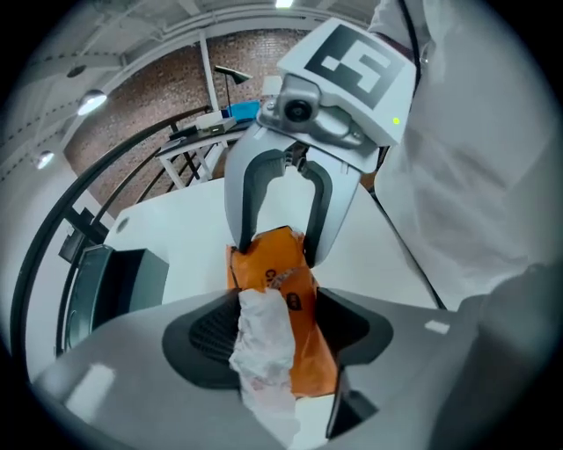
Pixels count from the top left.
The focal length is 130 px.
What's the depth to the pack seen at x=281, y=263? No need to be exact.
Approximately 4 inches

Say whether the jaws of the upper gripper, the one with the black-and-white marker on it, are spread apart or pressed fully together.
Spread apart

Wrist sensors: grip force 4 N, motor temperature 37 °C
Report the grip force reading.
The grip force reading is 4 N.

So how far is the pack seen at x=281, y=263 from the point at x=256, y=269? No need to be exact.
Approximately 1 inch

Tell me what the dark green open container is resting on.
The dark green container is resting on the white tabletop.

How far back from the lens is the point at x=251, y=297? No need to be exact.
Approximately 3 inches

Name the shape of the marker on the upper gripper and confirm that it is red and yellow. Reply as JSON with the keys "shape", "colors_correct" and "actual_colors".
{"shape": "square", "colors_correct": false, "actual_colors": ["dark grey", "white"]}

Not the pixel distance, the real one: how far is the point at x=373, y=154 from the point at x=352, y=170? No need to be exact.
Approximately 1 inch

